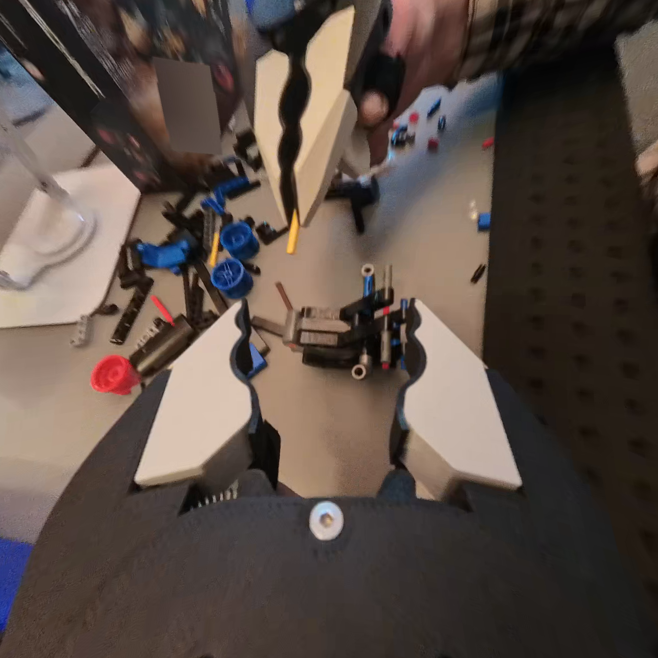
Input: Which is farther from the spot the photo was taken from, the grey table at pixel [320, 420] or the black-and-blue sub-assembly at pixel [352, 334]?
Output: The grey table
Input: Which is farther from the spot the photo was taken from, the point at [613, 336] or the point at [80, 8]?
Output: The point at [80, 8]
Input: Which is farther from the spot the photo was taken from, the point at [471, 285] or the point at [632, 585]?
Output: The point at [471, 285]
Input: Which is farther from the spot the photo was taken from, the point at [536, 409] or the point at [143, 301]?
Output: The point at [143, 301]
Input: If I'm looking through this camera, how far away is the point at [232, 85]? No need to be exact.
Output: Roughly 347 millimeters
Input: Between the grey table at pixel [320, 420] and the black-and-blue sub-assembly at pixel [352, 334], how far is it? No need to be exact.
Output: Roughly 76 millimeters
